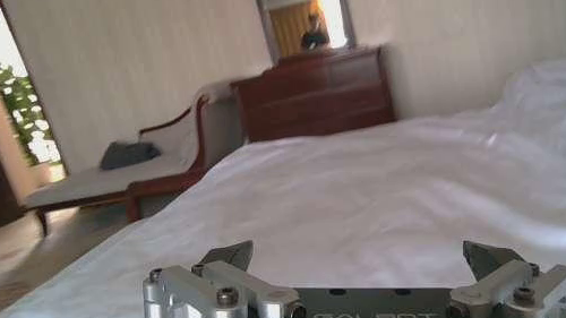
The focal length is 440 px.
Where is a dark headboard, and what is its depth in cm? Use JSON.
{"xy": [326, 93], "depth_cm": 314.6}
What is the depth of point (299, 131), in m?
3.25
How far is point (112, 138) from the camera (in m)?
4.06
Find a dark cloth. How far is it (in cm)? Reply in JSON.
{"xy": [120, 155], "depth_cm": 369.1}
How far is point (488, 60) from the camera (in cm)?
334.4
